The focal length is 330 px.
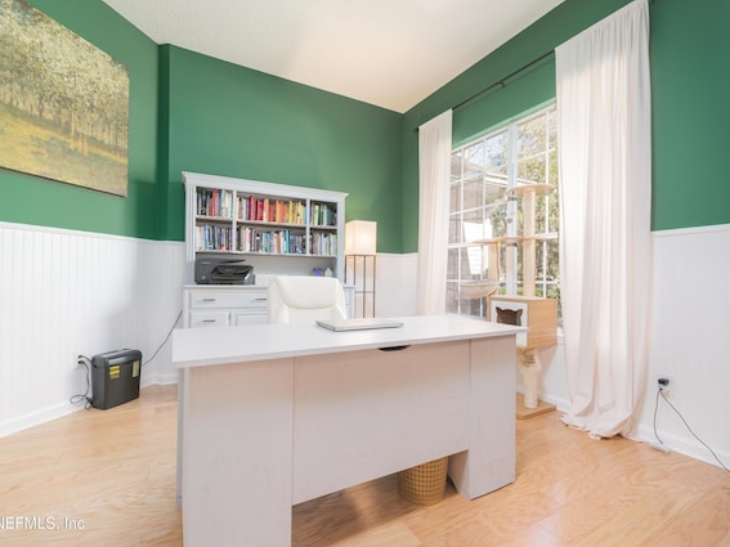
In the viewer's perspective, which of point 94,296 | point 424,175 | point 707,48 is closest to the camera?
point 707,48

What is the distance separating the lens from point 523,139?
2890mm

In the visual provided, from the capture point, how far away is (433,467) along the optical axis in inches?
54.0

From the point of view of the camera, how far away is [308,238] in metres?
3.26

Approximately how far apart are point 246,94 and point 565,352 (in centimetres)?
364

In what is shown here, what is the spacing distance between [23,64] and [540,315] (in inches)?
147

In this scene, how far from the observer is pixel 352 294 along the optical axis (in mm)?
3386

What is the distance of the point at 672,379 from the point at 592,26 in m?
2.27

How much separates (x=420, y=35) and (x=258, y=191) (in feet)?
6.43

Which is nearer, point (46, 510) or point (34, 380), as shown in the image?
point (46, 510)

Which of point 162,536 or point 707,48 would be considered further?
point 707,48

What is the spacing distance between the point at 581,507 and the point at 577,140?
2.17 m

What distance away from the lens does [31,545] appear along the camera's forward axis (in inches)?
42.9

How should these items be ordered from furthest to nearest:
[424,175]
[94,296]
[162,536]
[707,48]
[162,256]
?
[424,175] → [162,256] → [94,296] → [707,48] → [162,536]

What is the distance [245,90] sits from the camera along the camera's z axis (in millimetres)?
3256

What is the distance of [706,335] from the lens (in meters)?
1.81

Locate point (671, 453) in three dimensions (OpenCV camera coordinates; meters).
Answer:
(1.67, 0.98, 1.84)

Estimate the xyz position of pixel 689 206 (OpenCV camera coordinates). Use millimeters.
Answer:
(1800, -373, 1884)

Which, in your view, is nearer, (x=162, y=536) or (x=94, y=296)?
(x=162, y=536)

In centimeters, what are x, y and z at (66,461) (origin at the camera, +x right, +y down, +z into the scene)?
(-151, 95, 159)

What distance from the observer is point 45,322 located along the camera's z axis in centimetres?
209

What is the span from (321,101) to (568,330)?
3.32 meters

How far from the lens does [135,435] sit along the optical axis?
74.0 inches
